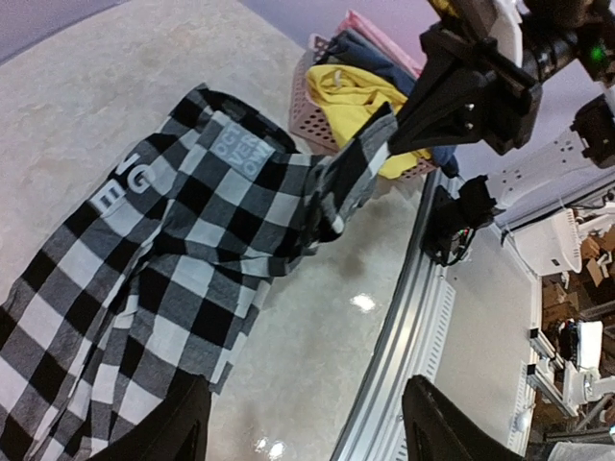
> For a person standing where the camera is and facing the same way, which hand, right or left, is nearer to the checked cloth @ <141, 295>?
left
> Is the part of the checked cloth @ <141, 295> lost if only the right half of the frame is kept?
yes
